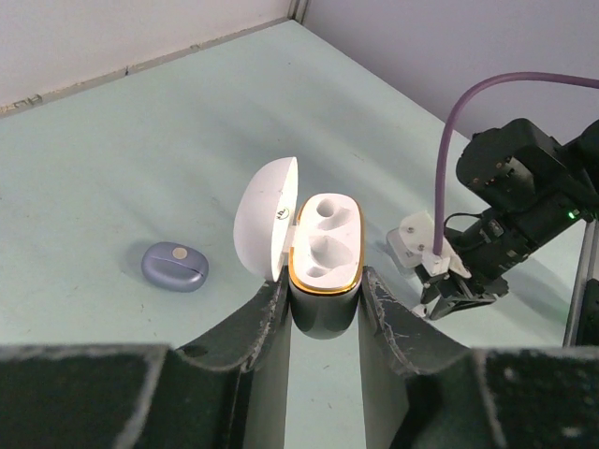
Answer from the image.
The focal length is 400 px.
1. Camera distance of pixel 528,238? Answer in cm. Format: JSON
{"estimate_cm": 35.2}
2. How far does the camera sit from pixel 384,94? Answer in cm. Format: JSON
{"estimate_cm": 76.1}
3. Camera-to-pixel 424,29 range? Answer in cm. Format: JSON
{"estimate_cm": 74.8}
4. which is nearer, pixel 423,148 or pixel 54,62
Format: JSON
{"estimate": "pixel 54,62"}
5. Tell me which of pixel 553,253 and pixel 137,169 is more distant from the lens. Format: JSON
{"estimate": "pixel 553,253"}
